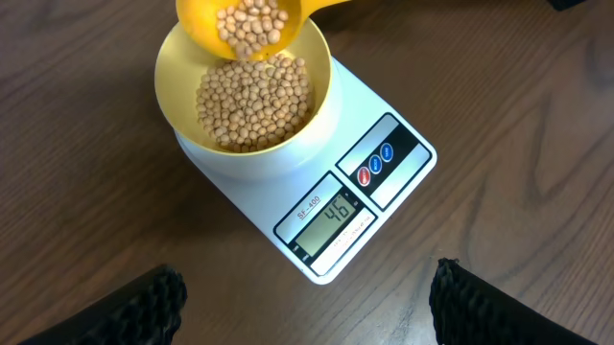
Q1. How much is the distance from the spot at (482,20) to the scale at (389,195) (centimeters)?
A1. 21.6 cm.

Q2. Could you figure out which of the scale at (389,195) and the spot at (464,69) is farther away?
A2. The spot at (464,69).

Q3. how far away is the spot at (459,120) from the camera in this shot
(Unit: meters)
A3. 0.291 m.

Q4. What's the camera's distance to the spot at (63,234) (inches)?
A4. 10.3 in.

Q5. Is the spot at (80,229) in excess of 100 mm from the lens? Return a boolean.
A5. True

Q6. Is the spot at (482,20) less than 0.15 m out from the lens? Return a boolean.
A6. False

